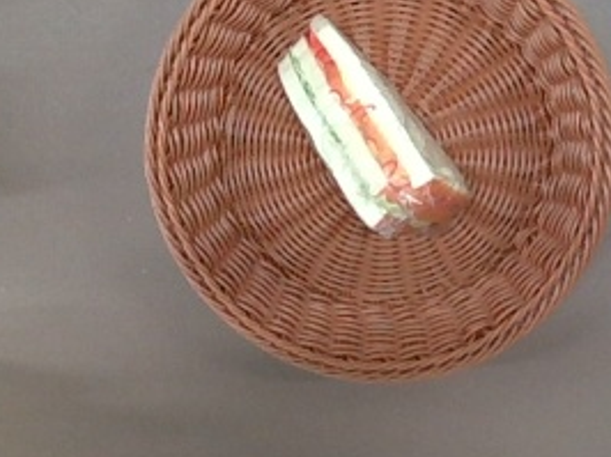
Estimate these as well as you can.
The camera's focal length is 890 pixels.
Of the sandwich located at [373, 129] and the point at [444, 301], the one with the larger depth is the point at [444, 301].
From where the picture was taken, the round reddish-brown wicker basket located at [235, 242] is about 24.0 inches away.
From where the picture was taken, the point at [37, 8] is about 24.2 inches away.
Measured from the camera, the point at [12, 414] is 26.8 inches away.
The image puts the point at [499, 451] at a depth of 25.1 inches.
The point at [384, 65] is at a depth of 22.5 inches.
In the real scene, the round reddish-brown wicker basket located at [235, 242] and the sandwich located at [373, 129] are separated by 6.1 inches, point to point.
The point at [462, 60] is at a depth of 22.4 inches.
